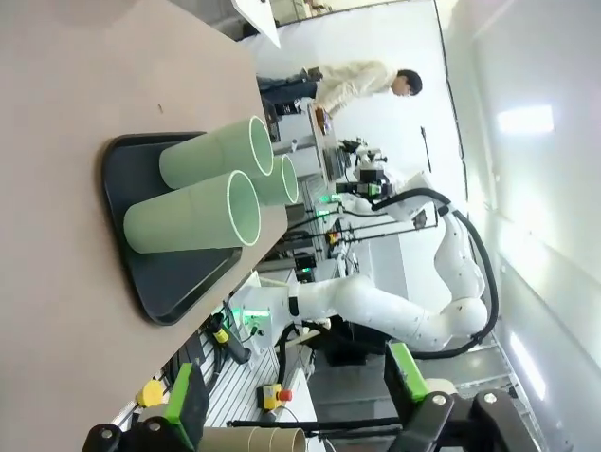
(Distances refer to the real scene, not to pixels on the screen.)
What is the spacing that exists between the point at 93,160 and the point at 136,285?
0.515ft

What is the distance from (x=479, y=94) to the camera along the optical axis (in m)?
3.353

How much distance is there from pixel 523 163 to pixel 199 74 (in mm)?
3390

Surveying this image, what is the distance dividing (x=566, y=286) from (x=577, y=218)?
645 mm

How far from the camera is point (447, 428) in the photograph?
0.084 metres

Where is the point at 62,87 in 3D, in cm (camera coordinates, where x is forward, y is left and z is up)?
(29.0, 26.1, 15.2)

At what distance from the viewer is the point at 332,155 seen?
2.391 meters

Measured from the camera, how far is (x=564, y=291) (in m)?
2.437

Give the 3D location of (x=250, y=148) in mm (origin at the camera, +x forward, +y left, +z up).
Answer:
(429, 64, 99)

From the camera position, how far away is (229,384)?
2.797ft

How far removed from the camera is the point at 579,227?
7.166 ft

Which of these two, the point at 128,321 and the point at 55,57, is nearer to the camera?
the point at 55,57

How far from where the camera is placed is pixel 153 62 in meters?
0.463

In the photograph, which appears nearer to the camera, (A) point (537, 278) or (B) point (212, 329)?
(B) point (212, 329)

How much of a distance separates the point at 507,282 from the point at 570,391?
1598 mm

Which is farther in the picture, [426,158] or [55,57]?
[426,158]

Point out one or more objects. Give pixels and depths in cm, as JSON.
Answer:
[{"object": "cups", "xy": [192, 221], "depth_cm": 35.5}]

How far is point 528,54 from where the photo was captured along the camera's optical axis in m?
2.379
